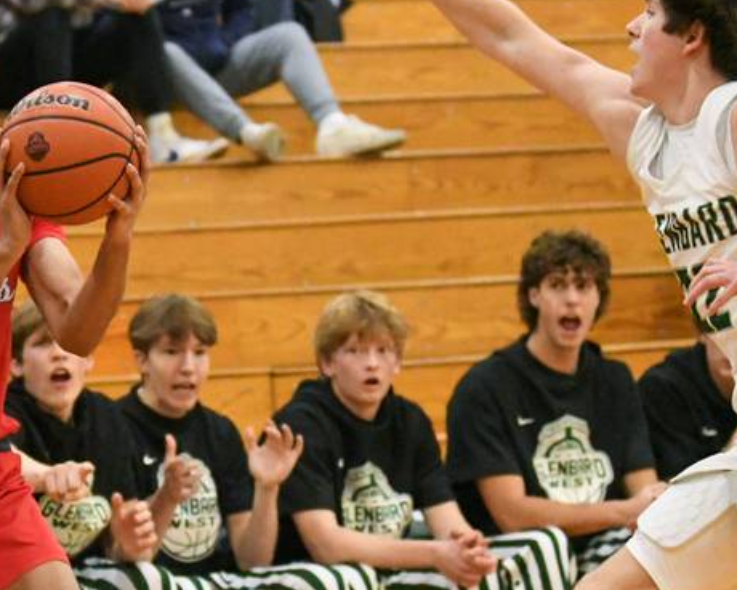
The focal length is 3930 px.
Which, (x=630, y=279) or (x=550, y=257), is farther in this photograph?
(x=630, y=279)

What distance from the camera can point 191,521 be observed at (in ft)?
34.3

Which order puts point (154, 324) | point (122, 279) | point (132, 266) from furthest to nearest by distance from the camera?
point (132, 266), point (154, 324), point (122, 279)

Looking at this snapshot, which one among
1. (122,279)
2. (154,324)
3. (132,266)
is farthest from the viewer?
(132,266)

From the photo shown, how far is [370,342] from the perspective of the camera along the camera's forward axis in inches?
420

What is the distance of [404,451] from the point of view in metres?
10.8

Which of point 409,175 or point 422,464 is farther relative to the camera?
point 409,175

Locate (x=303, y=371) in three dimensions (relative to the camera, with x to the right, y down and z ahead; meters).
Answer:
(-0.21, 0.24, 12.44)

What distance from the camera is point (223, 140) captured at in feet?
45.3

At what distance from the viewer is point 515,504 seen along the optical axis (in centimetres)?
1076

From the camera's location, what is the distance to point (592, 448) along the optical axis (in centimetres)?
1111

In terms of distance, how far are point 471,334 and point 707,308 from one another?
5.73 m

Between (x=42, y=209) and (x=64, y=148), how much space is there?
13 centimetres

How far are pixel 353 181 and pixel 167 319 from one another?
149 inches

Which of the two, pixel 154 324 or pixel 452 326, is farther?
pixel 452 326

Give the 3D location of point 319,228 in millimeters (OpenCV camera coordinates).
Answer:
(-168, -228, 13493)

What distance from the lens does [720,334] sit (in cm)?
767

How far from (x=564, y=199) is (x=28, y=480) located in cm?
560

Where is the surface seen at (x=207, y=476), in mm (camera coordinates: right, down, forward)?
(-430, 486, 10497)

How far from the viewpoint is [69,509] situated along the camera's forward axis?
10.0 m

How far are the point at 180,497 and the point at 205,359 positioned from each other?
0.88 metres

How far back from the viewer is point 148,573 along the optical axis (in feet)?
31.9

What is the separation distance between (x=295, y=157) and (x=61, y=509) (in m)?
4.18
